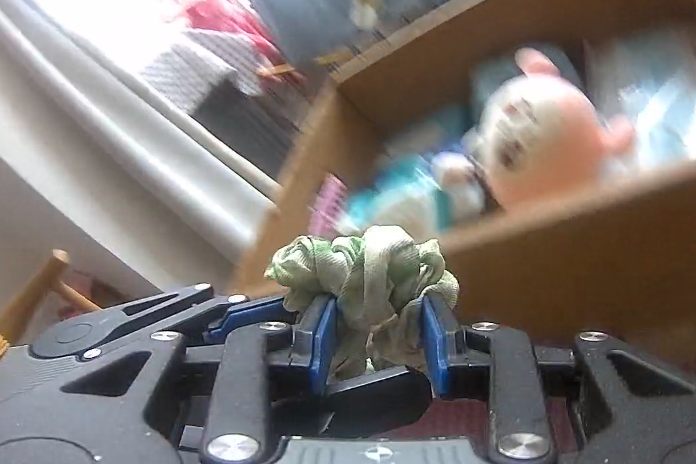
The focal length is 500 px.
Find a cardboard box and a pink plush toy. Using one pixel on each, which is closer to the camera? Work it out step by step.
Cardboard box: at (632, 258), depth ≈ 20.0 cm
Pink plush toy: at (543, 141), depth ≈ 30.5 cm
Compare the depths: 20.0 < 30.5
Closer: cardboard box
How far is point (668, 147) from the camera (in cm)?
29.1
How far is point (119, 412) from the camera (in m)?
0.068
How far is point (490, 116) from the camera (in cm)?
33.9
